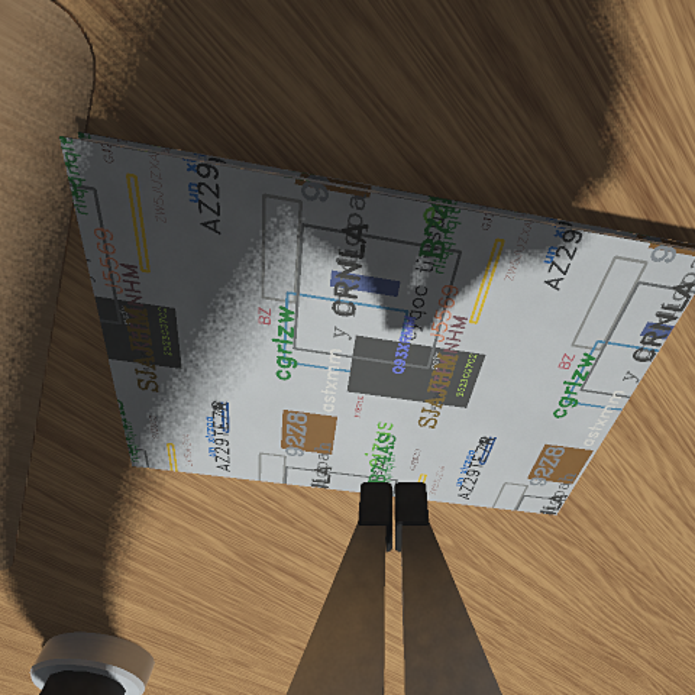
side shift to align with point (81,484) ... left by 18 cm
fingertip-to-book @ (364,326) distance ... 7 cm
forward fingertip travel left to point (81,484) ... 8 cm
